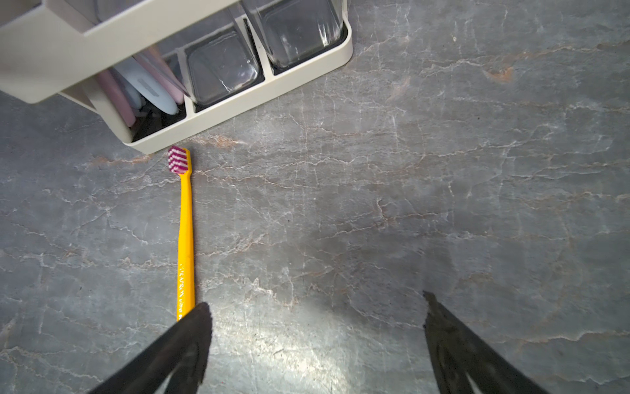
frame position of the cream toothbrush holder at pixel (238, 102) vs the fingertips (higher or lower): Higher.
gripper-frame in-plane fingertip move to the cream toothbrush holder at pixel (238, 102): Left by 7.2 cm, then up by 6.6 cm.
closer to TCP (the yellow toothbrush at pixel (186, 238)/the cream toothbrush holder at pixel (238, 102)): The yellow toothbrush.
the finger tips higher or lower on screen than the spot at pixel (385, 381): Higher.
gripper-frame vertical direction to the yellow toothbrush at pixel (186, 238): Down.
